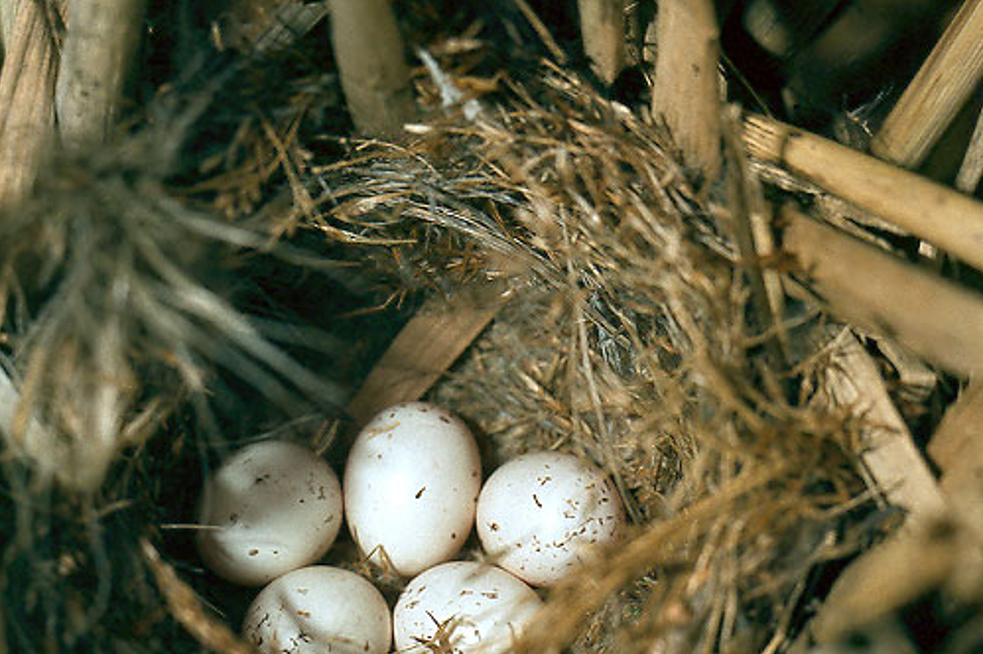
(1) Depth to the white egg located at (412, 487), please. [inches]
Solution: 5.9 in.
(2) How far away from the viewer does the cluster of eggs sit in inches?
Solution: 5.9 in.
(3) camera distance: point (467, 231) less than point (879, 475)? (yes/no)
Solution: No.
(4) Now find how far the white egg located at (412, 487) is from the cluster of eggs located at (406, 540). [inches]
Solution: 0.2 in.
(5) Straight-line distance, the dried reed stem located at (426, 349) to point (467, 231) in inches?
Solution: 0.6 in.
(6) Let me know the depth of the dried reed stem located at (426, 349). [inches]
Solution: 6.3 in.
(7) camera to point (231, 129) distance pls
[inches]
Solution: 5.3 in.
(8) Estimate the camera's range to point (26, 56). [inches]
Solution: 5.1 in.
